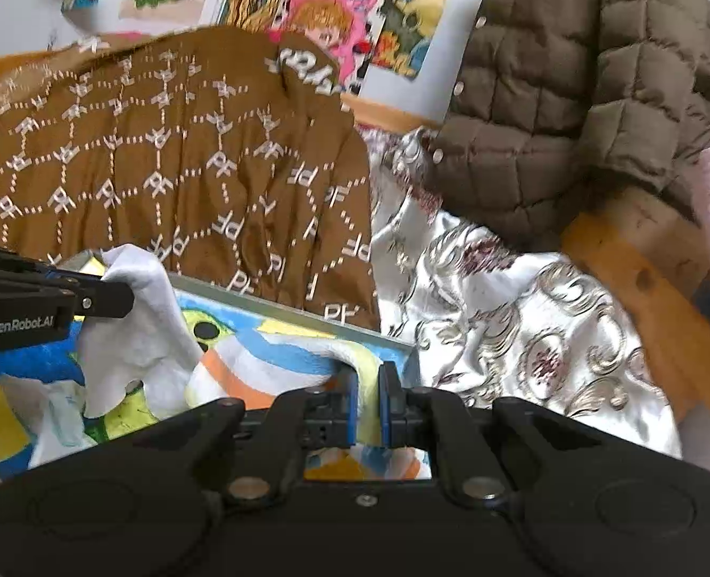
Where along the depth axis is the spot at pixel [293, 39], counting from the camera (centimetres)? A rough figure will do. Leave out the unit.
57
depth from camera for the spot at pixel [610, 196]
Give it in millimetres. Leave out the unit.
455
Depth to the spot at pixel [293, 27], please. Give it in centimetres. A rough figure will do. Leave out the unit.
80
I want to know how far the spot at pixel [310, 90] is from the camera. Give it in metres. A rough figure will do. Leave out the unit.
0.51
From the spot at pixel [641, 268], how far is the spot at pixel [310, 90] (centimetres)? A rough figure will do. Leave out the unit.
49
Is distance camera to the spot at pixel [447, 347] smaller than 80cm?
yes
